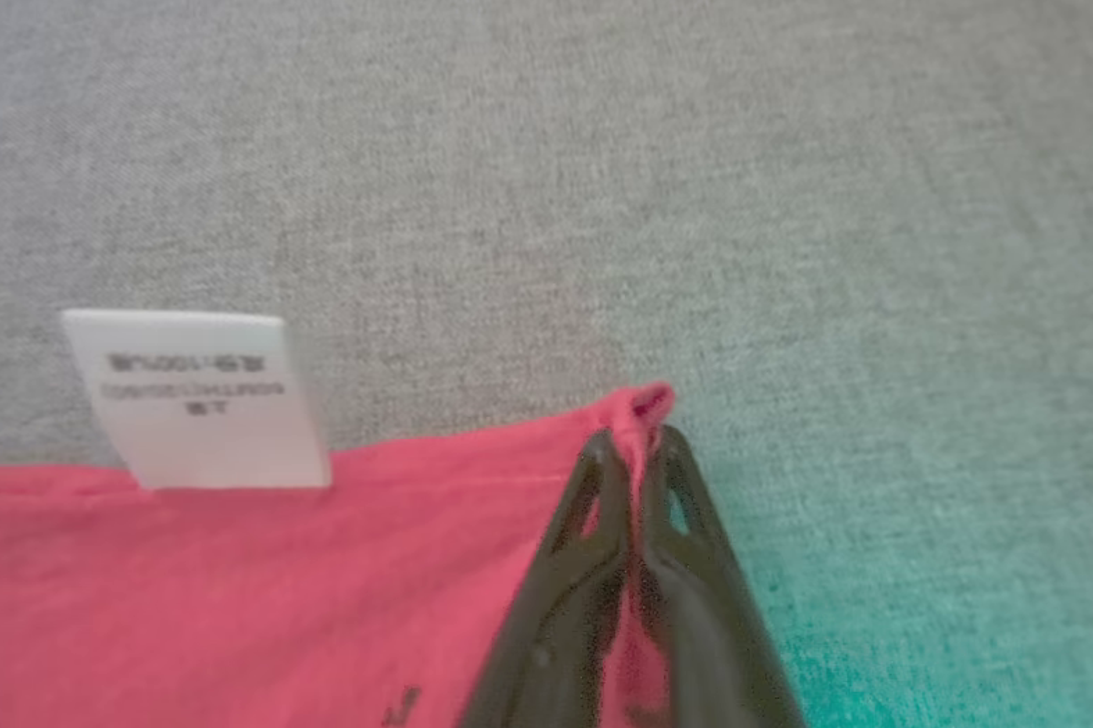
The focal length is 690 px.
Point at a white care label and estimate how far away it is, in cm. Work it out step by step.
Location: (195, 395)
Opposite edges: (89, 398), (309, 398)
Size in the image = 309 − 89 = 220 px
Physical size ≈ 3.0 cm
Distance = focal length × physical size / size in the image = 690 × 3.0 / 220 = 9.4 cm
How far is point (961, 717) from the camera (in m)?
0.093
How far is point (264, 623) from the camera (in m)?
0.098
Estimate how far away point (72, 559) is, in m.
0.104
